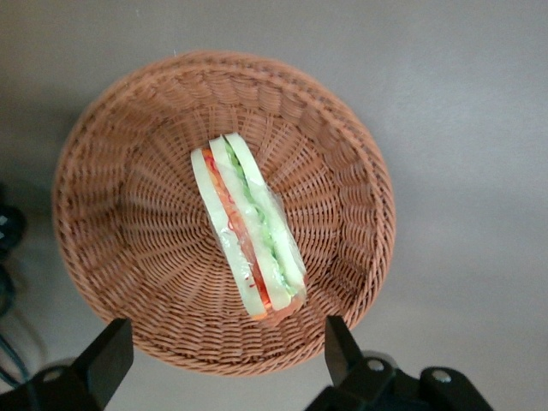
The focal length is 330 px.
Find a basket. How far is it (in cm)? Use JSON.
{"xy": [129, 214], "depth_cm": 32.6}
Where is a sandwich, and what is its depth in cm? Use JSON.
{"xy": [248, 232], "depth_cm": 23.7}
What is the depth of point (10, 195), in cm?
33.8
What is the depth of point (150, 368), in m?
0.397
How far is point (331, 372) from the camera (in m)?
0.135
